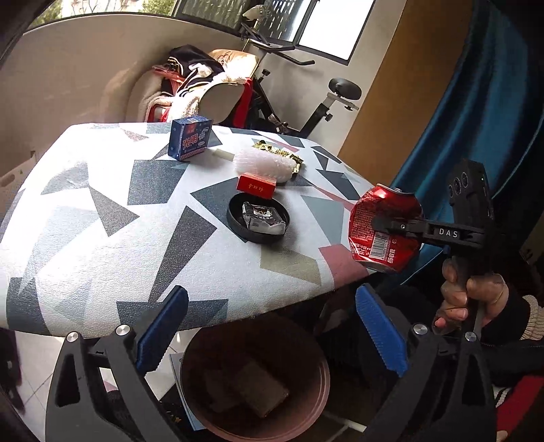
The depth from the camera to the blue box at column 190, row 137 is 14.5in.
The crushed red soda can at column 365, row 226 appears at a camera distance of 8.9in.
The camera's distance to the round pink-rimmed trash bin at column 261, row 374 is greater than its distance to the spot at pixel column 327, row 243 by 3.5in.
